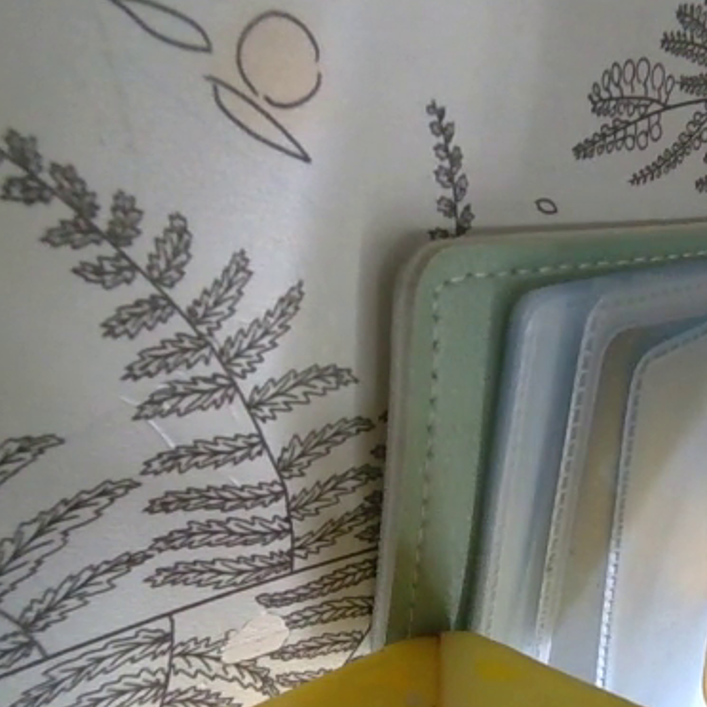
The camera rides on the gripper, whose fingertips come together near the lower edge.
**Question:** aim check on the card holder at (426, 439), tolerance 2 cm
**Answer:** No

